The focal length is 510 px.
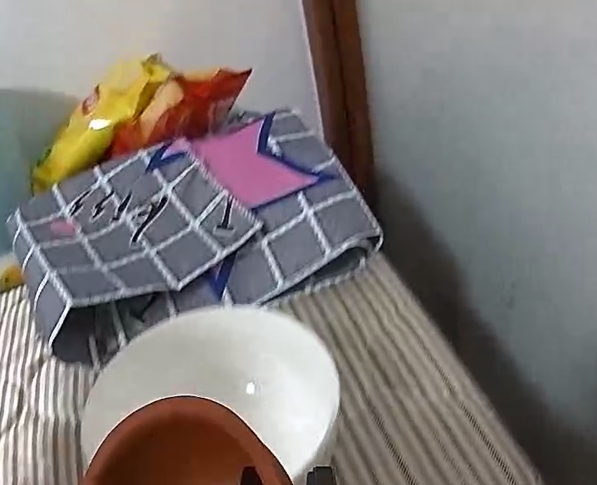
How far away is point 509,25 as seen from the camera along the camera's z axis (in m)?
0.33

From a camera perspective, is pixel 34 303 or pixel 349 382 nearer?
pixel 349 382

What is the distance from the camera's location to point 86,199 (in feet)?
1.30

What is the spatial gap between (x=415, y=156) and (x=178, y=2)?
12.72 inches

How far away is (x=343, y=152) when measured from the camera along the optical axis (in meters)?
0.67

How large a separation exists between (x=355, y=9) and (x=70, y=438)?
520 millimetres

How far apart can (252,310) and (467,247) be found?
0.984 feet

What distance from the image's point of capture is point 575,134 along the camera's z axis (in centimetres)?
30.0

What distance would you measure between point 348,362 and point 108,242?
0.672 feet

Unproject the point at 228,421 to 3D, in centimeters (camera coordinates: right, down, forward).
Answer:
(-1.6, 4.1, 11.3)

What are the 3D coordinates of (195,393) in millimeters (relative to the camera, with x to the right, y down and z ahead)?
(-56, 80, 263)

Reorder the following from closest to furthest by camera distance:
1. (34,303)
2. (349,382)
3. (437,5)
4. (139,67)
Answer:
1. (349,382)
2. (34,303)
3. (437,5)
4. (139,67)

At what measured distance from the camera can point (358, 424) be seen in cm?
26.6

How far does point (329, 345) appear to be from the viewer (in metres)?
0.32

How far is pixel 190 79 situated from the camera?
454 millimetres

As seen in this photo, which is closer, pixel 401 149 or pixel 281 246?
pixel 281 246

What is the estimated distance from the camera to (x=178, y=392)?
0.26 m

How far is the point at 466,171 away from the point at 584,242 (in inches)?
6.10

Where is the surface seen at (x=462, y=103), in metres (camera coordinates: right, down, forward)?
(0.141, -0.127, 0.424)

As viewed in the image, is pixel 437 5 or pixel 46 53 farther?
pixel 46 53

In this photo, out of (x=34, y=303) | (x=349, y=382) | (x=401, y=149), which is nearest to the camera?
(x=349, y=382)

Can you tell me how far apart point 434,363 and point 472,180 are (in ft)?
0.71

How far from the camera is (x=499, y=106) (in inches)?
14.69
